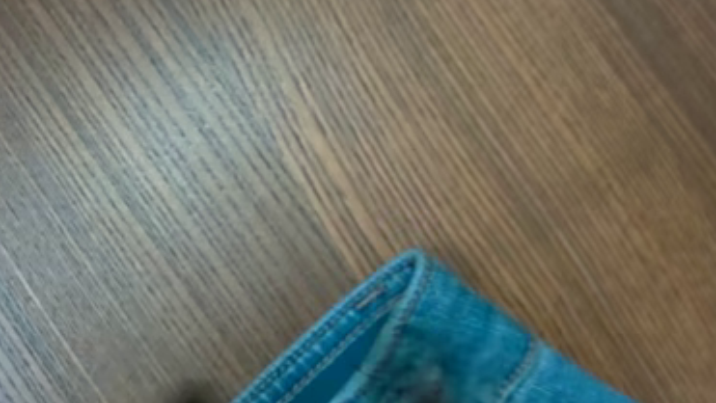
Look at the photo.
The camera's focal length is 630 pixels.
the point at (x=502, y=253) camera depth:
182 millimetres
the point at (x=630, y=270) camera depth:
188 millimetres
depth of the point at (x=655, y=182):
192 millimetres
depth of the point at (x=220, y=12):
174 millimetres
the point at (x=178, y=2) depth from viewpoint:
172 millimetres
